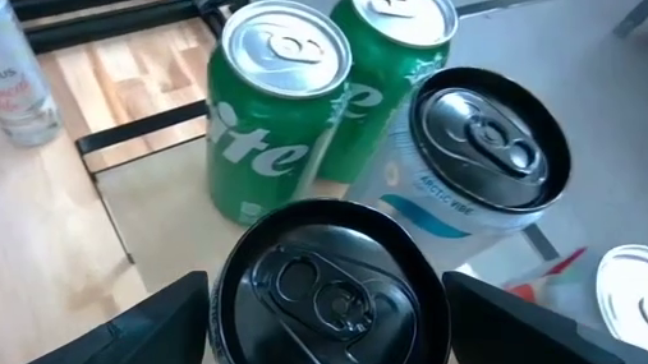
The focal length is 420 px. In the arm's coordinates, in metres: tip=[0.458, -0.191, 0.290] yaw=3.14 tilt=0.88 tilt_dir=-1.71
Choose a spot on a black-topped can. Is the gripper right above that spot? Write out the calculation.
Black-topped can: at (331, 317)
Going straight down, the gripper lands at: (336, 293)
Offset right in the picture ≈ -0.005 m
Offset up in the picture ≈ -0.011 m
Picture right, in the arm's axes = (cos(yaw), sin(yaw)) = (cos(3.14), sin(3.14)) = (-1.000, 0.002)
Picture up, in the arm's axes = (-sin(yaw), cos(yaw)) = (-0.002, -1.000)
Move = offset right × picture right + offset up × picture up = -0.005 × (-1.000, 0.002) + (-0.011) × (-0.002, -1.000) = (0.005, 0.011) m
Goal = tip + move = (0.458, -0.191) + (0.005, 0.011) = (0.463, -0.180) m
Length of the move = √(0.005² + 0.011²) = 0.012 m
Lined up (within 0.02 m)? 0.012 < 0.02, so yes
